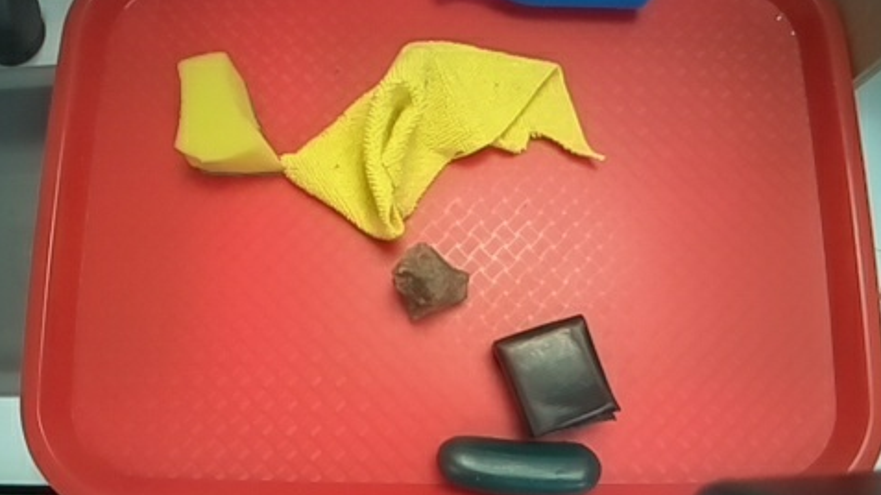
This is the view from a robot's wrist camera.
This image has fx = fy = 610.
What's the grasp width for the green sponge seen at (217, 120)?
0.046 meters.

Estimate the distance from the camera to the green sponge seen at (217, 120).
0.331 meters.

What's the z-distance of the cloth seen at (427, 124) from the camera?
0.336 meters.

